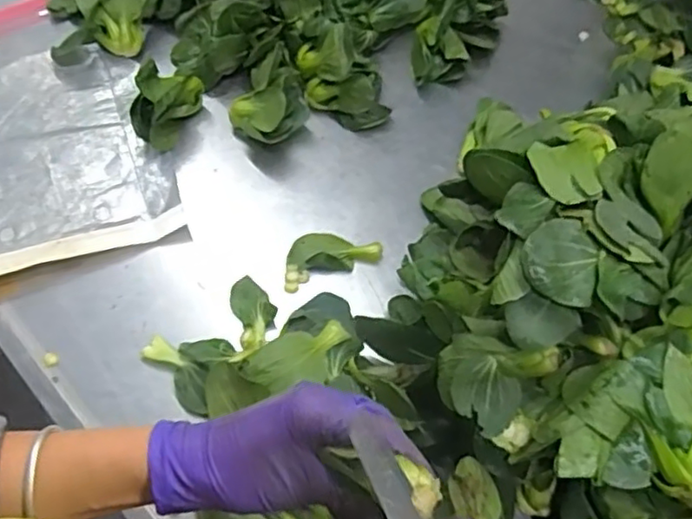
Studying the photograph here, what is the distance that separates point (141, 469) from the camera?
1.181 feet

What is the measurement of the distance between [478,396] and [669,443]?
135mm

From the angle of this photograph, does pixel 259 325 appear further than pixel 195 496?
Yes

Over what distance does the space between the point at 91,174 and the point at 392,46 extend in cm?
41.9

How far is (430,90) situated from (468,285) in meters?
0.364

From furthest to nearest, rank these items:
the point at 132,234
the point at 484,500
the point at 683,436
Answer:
the point at 132,234
the point at 484,500
the point at 683,436

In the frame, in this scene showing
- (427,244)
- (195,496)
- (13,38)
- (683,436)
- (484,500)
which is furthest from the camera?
(13,38)

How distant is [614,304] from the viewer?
1.547ft

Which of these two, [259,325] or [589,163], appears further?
[259,325]

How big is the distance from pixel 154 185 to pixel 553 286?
1.532 ft

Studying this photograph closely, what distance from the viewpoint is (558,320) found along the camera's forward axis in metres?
0.461

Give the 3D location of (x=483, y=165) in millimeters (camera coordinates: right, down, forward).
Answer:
(108, -74, 508)

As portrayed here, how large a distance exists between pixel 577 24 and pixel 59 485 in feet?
2.876

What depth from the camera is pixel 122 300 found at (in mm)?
652

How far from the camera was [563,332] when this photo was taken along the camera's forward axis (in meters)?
0.459

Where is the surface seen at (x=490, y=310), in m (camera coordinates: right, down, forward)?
(0.120, 0.042, 0.537)

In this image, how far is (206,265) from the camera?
67.7 centimetres

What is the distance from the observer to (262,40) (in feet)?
2.522

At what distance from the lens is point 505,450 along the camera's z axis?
1.665ft

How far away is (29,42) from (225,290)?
1.427 ft

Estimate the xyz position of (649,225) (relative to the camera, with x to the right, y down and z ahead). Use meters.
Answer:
(0.239, -0.027, 0.513)

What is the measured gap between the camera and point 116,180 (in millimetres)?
721
